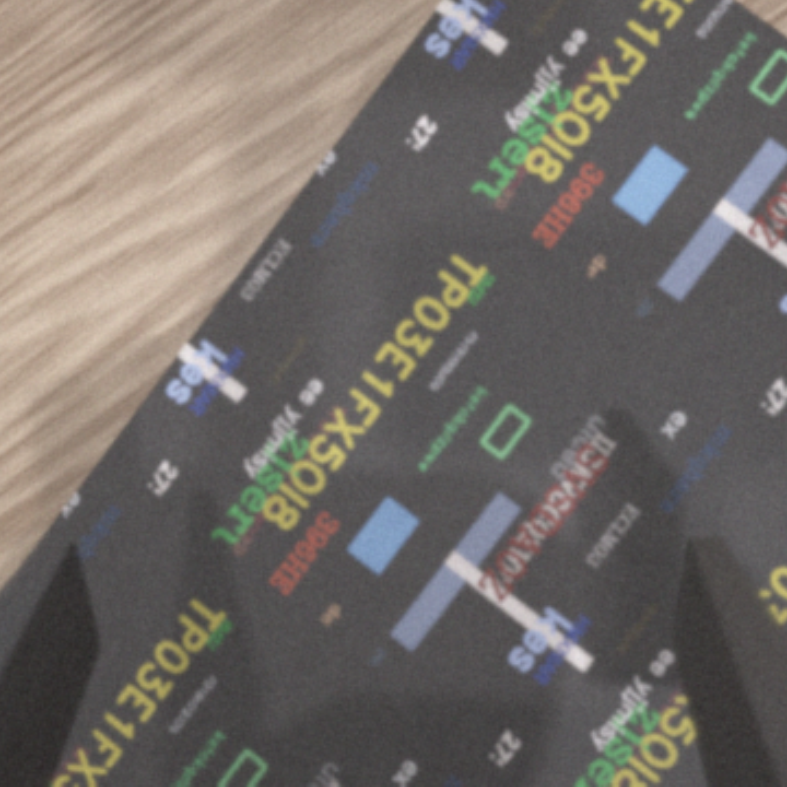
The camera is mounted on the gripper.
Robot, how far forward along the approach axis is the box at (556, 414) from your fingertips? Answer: Roughly 4.1 centimeters ahead of the tips.
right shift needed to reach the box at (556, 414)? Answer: yes
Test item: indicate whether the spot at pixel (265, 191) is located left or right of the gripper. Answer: I'm going with left.
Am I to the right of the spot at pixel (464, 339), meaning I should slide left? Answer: no
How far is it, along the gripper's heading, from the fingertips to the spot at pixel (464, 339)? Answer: Approximately 4.8 centimeters.
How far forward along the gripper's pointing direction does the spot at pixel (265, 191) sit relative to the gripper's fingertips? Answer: Approx. 9.9 centimeters.
